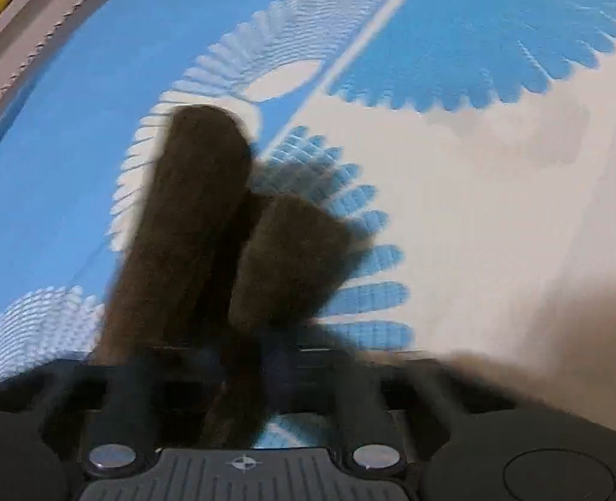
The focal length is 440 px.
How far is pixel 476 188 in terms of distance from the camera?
17.0cm

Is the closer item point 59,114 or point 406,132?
point 406,132

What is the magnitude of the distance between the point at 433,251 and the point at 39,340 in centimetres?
26.1

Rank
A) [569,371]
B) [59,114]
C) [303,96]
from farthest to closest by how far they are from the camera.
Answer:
[59,114] → [303,96] → [569,371]

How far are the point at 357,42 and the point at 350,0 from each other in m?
0.053

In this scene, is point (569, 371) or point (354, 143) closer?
point (569, 371)

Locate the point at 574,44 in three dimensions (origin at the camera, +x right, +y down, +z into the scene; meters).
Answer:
(0.131, -0.093, 0.170)

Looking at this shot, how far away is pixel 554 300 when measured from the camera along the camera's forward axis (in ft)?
0.445

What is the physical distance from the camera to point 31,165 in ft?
1.456

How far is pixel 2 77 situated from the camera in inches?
31.77

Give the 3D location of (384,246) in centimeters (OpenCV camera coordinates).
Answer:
(3.1, -0.2, 17.9)

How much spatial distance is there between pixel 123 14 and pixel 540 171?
62.6cm

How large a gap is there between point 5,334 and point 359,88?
12.54 inches

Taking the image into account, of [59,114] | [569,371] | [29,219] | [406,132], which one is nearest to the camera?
[569,371]

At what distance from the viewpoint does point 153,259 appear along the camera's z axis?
13.9cm

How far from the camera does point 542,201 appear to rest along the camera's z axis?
0.500 ft

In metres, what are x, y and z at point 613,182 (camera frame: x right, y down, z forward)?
(0.116, -0.023, 0.139)

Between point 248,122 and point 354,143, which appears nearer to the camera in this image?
point 354,143

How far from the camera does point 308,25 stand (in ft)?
0.933

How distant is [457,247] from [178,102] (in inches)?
9.72

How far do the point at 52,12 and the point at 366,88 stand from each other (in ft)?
3.213

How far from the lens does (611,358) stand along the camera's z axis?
0.379 feet

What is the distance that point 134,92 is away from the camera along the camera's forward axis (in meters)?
0.379
